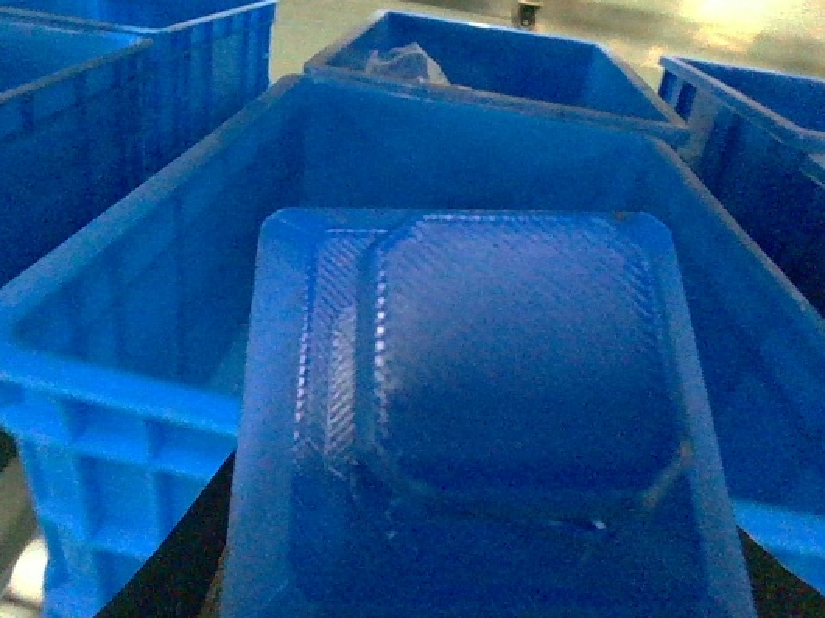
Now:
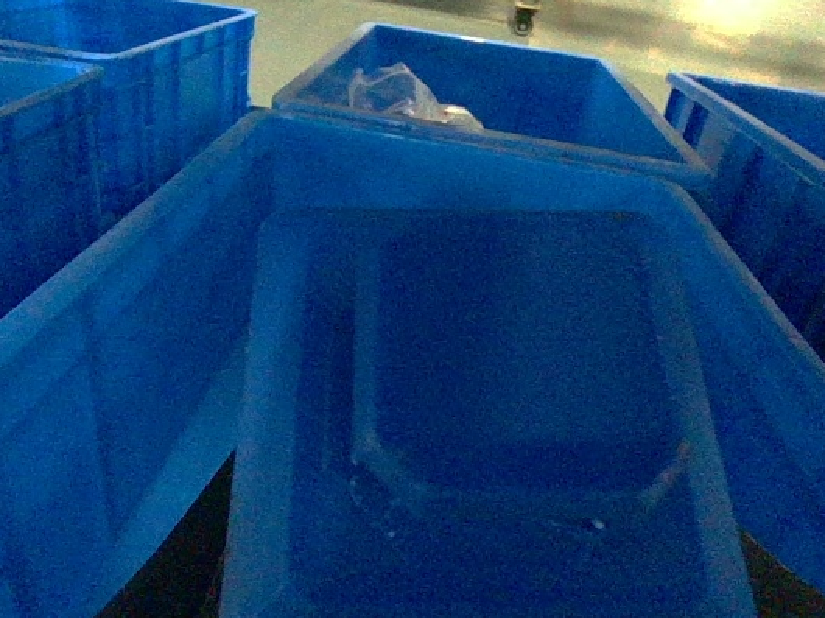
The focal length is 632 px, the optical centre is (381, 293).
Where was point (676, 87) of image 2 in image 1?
[668, 70]
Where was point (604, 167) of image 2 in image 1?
[597, 125]
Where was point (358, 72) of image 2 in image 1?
[374, 53]
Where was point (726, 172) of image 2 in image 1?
[712, 141]
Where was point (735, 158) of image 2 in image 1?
[720, 128]
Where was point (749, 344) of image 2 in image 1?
[713, 253]
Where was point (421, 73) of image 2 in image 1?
[432, 54]
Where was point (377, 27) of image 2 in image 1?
[389, 13]
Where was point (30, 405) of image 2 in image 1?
[141, 268]
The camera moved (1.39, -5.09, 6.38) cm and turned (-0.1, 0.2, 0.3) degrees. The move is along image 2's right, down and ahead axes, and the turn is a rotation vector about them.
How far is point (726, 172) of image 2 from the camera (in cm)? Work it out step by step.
Same point in image 1: (712, 141)
Lens distortion: small
Corrected for the turn = (712, 141) rotated by (0.1, -0.2, -0.3) degrees = (709, 138)
Parallax in y = 138 - 172 = -34 px
Pixels from centre = 138 - 293 = -155 px
Depth = (focal length × move down - pixels from centre × move ahead) / parallax = (632 × (-5.09) - (-155) × 6.38) / (-34) = (-3216.88 - (-988.9)) / (-34) = -2227.98 / (-34) = 65.5 cm
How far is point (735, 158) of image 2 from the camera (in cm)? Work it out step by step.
Same point in image 1: (720, 128)
Lens distortion: small
Corrected for the turn = (720, 128) rotated by (0.1, -0.2, -0.3) degrees = (716, 125)
Parallax in y = 125 - 158 = -33 px
Pixels from centre = 125 - 293 = -168 px
Depth = (focal length × move down - pixels from centre × move ahead) / parallax = (632 × (-5.09) - (-168) × 6.38) / (-33) = (-3216.88 - (-1071.84)) / (-33) = -2145.04 / (-33) = 65.0 cm
